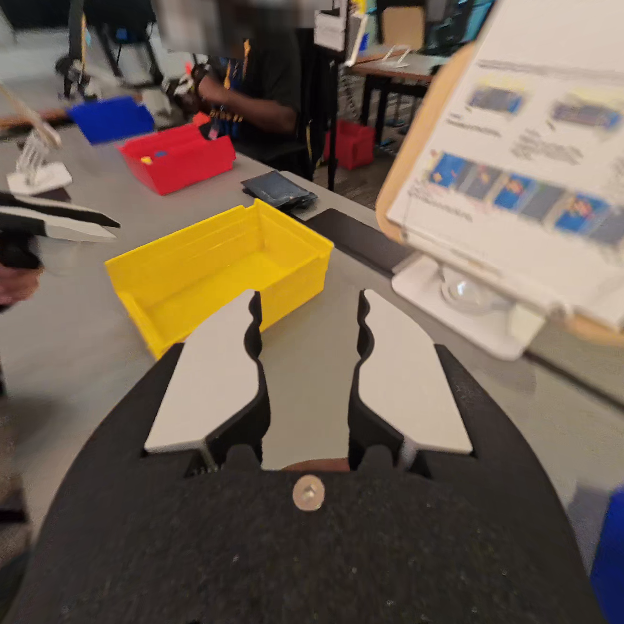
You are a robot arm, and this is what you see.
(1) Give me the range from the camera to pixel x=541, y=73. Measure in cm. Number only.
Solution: 27.1
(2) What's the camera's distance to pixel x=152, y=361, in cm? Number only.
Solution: 39.9
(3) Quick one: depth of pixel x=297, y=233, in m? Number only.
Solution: 0.458
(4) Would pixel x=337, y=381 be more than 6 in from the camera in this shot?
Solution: Yes.
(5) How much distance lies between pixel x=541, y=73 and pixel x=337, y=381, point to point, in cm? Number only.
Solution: 41.2
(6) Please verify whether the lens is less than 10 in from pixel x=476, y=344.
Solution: No.
